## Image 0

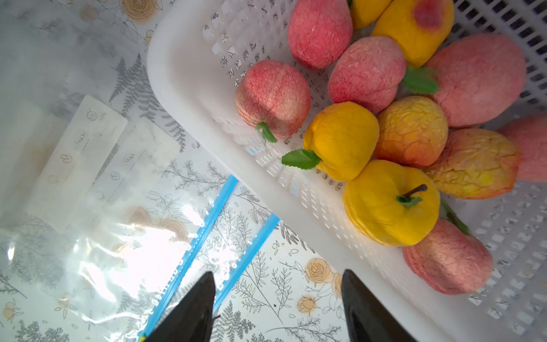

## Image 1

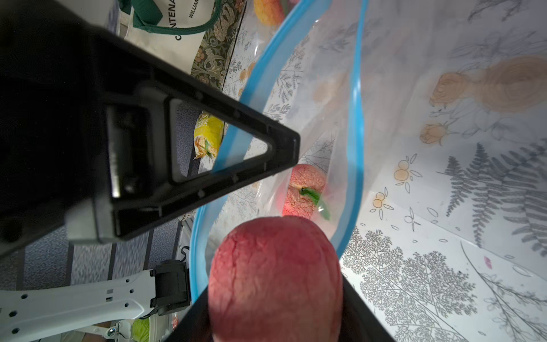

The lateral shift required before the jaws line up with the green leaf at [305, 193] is 36 mm right.
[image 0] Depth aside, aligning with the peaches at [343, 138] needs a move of 52 mm right and 42 mm up.
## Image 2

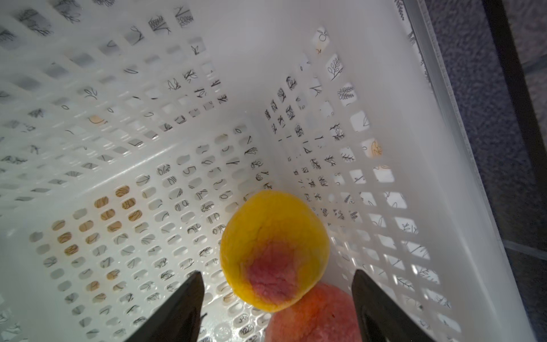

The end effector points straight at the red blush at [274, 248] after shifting 2 mm left and 12 mm up.
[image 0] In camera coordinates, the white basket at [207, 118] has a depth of 122 mm.
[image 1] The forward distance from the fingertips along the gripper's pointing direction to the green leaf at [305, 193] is 145 mm.
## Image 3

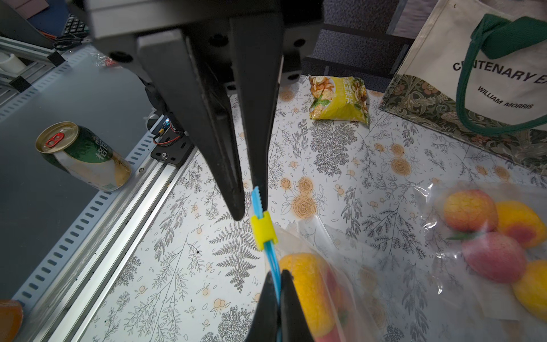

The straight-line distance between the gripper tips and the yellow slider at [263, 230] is 26 mm.
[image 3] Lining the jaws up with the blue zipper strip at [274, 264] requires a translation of 2 mm left and 14 mm up.
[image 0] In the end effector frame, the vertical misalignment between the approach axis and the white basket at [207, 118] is 62 mm up.
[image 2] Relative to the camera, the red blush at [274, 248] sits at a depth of 97 mm.
